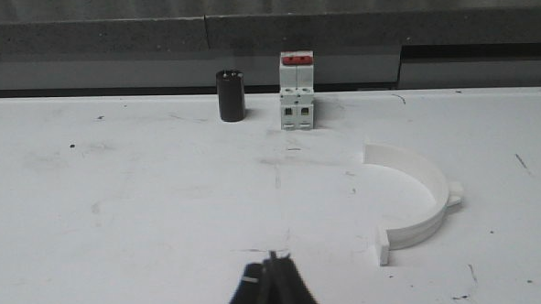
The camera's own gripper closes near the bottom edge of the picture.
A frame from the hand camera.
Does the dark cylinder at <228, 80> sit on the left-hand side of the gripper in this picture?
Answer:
yep
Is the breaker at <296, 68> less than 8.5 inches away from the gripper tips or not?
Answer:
nope
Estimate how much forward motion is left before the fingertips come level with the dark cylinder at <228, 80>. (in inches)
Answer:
15.5 inches
